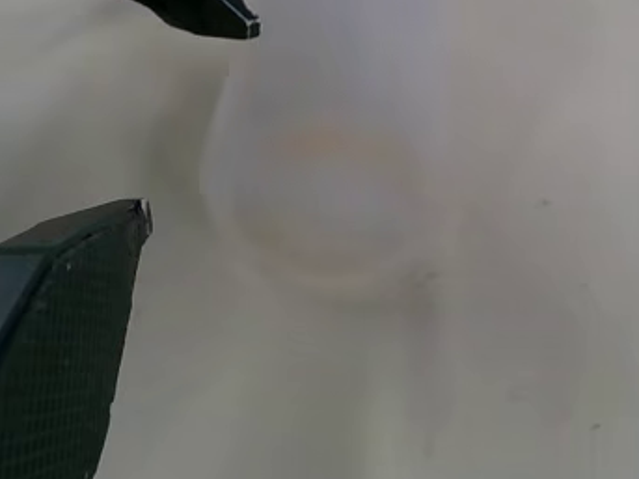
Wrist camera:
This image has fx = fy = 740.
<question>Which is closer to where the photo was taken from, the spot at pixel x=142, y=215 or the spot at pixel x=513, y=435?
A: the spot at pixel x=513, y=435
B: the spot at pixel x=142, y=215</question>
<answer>B</answer>
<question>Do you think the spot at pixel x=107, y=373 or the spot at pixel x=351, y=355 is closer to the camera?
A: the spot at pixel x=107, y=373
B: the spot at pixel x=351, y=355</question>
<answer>A</answer>
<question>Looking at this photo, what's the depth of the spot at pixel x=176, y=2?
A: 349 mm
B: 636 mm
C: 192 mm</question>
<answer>C</answer>
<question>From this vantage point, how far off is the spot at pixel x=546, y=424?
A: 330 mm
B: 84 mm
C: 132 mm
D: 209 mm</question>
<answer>D</answer>
